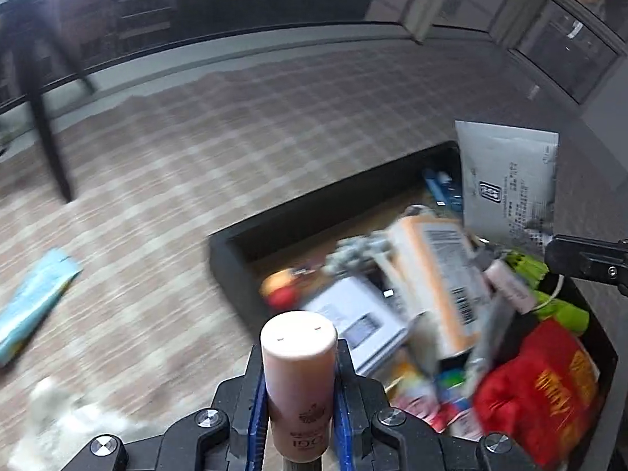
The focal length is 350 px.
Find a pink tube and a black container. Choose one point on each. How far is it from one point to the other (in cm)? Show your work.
Pink tube: at (299, 357), depth ~ 8.2 cm
Black container: at (239, 243), depth ~ 24.3 cm
Difference across the image ~ 5.5 cm
Depth difference = 24.3 - 8.2 = 16.1 cm
Distance = sqrt(difference across the image**2 + depth difference**2) = sqrt(5.5**2 + 16.1**2) = 17.0 cm
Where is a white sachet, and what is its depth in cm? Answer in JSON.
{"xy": [63, 419], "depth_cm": 17.8}
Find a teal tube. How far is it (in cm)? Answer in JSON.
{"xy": [29, 294], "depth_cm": 20.4}
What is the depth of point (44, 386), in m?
0.184
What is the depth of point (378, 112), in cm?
44.6
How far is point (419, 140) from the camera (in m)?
0.440
